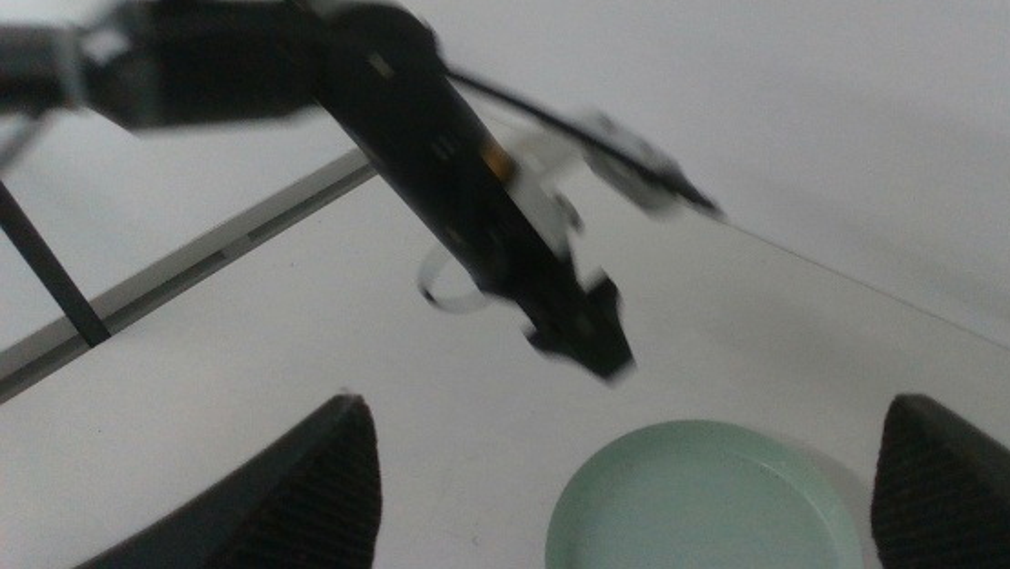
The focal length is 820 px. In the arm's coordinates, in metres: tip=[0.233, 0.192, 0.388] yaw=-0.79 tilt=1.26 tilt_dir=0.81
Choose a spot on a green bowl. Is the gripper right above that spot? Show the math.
Green bowl: pixel (702, 506)
Spot straight below the gripper: below the picture
Gap right in the picture ~ 0.045 m
Gap up in the picture ~ 0.241 m
Picture right, in the arm's axes = (cos(yaw), sin(yaw)) = (cos(-0.79), sin(-0.79)) = (0.704, -0.710)
Picture up, in the arm's axes = (-sin(yaw), cos(yaw)) = (0.710, 0.704)
Move = gap right * picture right + gap up * picture up = 0.045 * (0.704, -0.710) + 0.241 * (0.710, 0.704) = (0.203, 0.138) m
New position = tip + move = (0.233, 0.192) + (0.203, 0.138) = (0.436, 0.330) m
Length of the move = sqrt(0.203**2 + 0.138**2) = 0.245 m
Lined up (within 0.02 m)? 0.245 >= 0.02, so no
